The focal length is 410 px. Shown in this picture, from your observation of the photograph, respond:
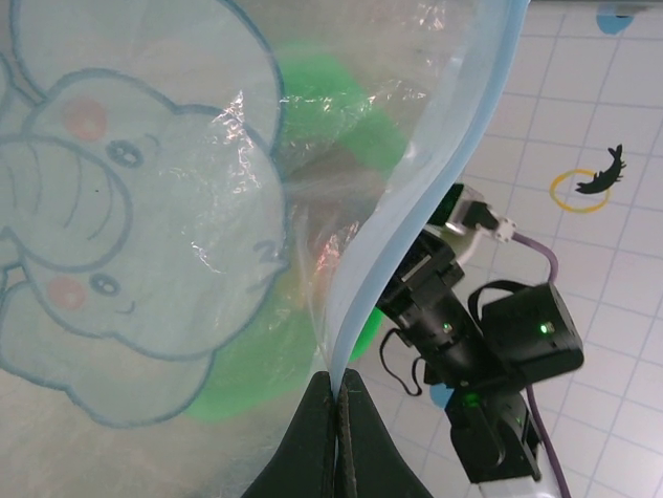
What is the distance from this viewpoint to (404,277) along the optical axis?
300 mm

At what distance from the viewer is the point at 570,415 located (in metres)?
0.652

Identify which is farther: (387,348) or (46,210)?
(387,348)

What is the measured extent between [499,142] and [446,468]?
0.586 meters

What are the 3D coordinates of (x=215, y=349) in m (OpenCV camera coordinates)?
(-0.098, 0.085, 0.345)

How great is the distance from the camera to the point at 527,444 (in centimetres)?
34.4

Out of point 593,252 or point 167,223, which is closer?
point 167,223

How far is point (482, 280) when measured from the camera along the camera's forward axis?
2.319 feet

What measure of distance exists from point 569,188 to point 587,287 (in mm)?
158

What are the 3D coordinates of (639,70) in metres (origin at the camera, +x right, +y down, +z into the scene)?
(0.452, -0.261, 0.599)

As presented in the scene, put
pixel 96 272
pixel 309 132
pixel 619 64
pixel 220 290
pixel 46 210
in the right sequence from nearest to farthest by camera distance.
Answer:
pixel 46 210 → pixel 96 272 → pixel 220 290 → pixel 309 132 → pixel 619 64

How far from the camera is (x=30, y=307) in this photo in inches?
10.77

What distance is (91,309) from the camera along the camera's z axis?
0.297 meters

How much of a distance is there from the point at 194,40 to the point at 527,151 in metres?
0.559

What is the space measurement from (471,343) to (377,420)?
0.302m

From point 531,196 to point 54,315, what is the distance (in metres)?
0.660

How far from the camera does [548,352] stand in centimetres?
31.6

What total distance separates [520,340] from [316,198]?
0.656 feet

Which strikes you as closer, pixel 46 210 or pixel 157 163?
pixel 46 210

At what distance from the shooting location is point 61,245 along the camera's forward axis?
10.82 inches

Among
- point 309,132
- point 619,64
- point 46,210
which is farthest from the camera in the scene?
point 619,64

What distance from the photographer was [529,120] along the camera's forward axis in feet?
2.184

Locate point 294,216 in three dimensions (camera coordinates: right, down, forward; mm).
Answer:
(-31, -28, 351)
